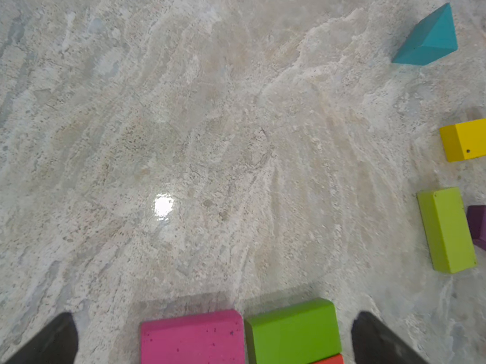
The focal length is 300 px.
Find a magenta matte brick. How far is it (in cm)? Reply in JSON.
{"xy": [192, 348], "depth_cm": 17.2}
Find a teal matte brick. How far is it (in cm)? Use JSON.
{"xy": [430, 41], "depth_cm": 24.3}
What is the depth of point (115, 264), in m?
0.182
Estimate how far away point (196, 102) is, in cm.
21.2
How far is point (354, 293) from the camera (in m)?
0.222
